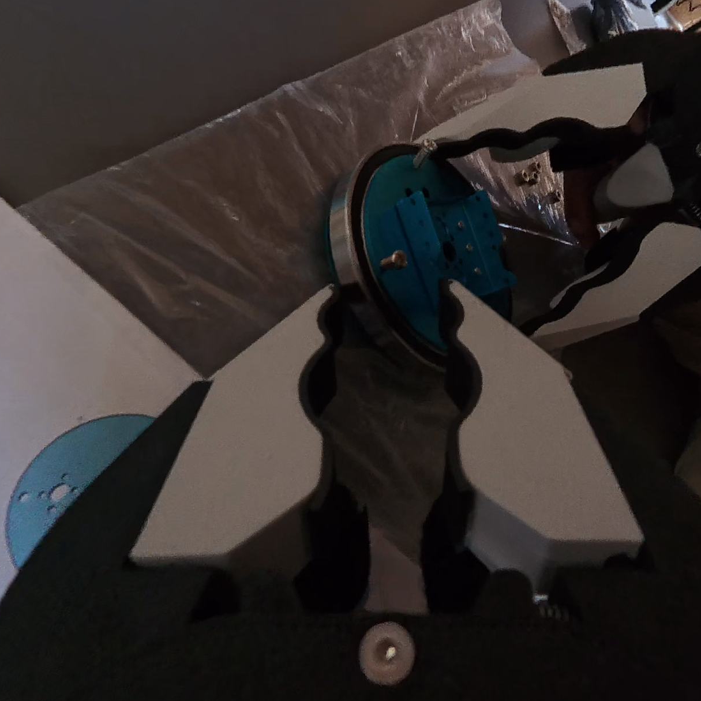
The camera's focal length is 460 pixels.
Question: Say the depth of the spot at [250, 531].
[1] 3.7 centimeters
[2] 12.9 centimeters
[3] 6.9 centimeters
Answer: 3

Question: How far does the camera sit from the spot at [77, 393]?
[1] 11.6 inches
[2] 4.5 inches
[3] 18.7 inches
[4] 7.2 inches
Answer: 2

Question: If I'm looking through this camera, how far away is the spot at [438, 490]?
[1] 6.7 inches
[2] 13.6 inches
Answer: 1

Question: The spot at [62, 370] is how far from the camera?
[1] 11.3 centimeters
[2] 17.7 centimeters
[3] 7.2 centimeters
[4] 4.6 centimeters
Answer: 1

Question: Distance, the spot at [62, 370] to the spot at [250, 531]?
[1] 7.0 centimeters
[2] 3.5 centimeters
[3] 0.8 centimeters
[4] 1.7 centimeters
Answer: 1

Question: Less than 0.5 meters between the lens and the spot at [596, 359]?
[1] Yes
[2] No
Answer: 1

